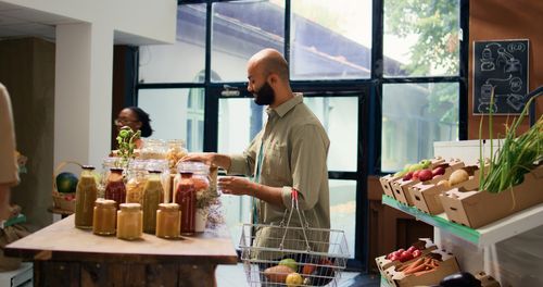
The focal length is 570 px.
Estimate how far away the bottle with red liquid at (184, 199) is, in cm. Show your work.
Edge pixels: (185, 171), (185, 234)
True size ≈ 22.4 cm
Apparent size = 234 - 171 = 63 px
Depth = focal length · true size / apparent size = 570 · 22.4 / 63 = 202.7 cm
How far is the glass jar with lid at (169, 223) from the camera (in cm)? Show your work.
Edge pixels: (168, 203), (168, 238)
True size ≈ 12.0 cm
Apparent size = 238 - 203 = 35 px
Depth = focal length · true size / apparent size = 570 · 12.0 / 35 = 195.4 cm
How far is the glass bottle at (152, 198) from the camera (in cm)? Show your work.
Edge pixels: (155, 170), (149, 233)
True size ≈ 22.8 cm
Apparent size = √((155 - 149)² + (233 - 170)²) = 63 px
Depth = focal length · true size / apparent size = 570 · 22.8 / 63 = 206.3 cm
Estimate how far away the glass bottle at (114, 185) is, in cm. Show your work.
Edge pixels: (120, 168), (117, 208)
True size ≈ 14.8 cm
Apparent size = √((120 - 117)² + (208 - 168)²) = 40 px
Depth = focal length · true size / apparent size = 570 · 14.8 / 40 = 210.9 cm
